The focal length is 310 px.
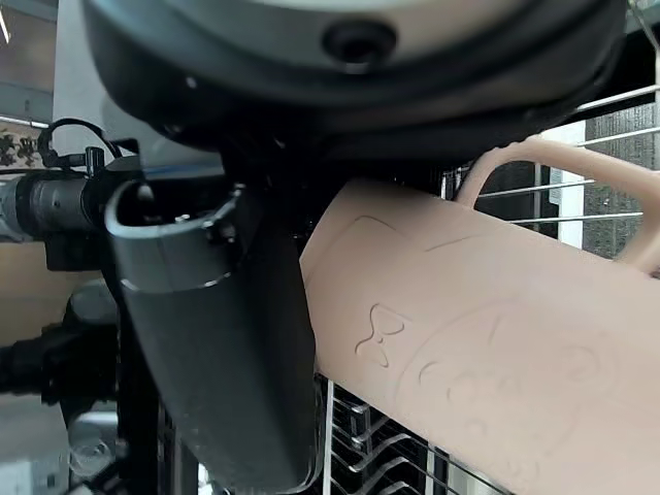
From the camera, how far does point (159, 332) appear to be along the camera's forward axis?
0.209 ft

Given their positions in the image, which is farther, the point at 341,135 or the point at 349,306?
the point at 349,306

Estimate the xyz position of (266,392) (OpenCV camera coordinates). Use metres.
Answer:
(-0.015, 0.033, 0.078)

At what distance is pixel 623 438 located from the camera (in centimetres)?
7.4

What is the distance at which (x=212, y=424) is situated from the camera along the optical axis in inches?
3.17

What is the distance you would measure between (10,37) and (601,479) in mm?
254

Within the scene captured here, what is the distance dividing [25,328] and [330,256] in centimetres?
15.3

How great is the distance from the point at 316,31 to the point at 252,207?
0.098 ft

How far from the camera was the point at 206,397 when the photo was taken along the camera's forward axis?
76 mm

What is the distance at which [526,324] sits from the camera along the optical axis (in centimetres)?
7.8

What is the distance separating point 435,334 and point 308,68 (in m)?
0.067

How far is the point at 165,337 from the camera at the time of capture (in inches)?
2.54

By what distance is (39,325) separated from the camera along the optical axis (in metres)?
0.146

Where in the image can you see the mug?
(486, 350)

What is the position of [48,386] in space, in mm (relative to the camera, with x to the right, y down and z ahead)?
(-126, 57, 141)

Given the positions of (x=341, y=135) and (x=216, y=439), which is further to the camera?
(x=216, y=439)

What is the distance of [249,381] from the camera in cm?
7.5
